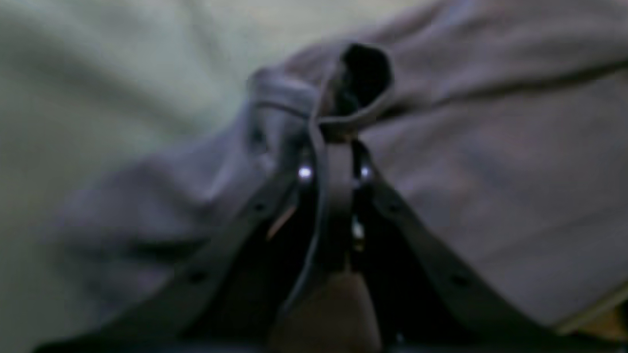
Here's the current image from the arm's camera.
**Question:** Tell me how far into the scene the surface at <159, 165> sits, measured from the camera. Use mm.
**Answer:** 144

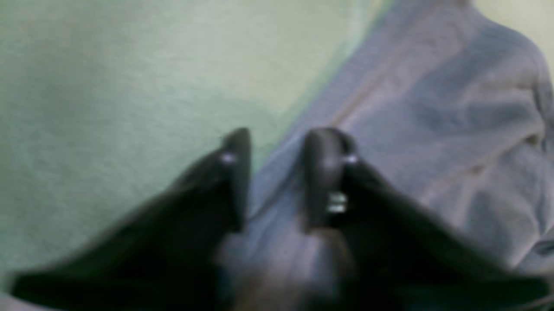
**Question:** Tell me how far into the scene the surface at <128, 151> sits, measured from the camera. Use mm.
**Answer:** 91

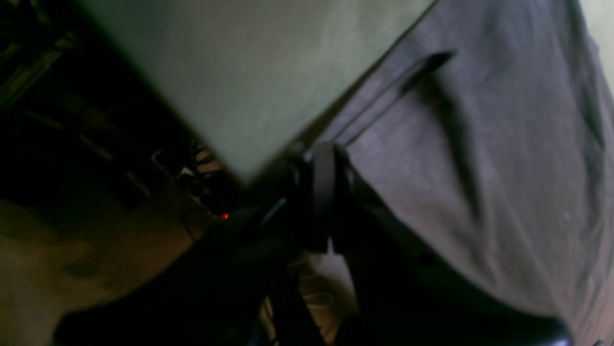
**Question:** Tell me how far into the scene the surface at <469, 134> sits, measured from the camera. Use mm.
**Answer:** 193

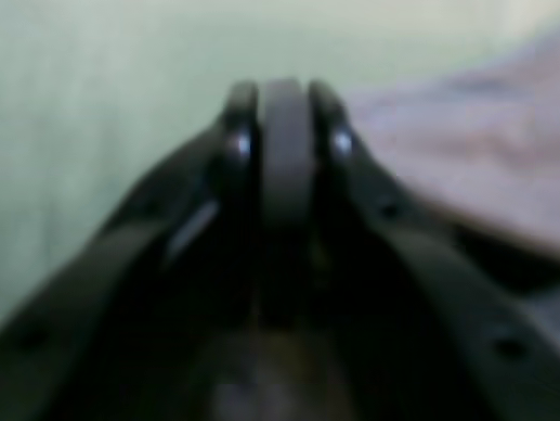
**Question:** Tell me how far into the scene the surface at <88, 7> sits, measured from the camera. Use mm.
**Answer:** 182

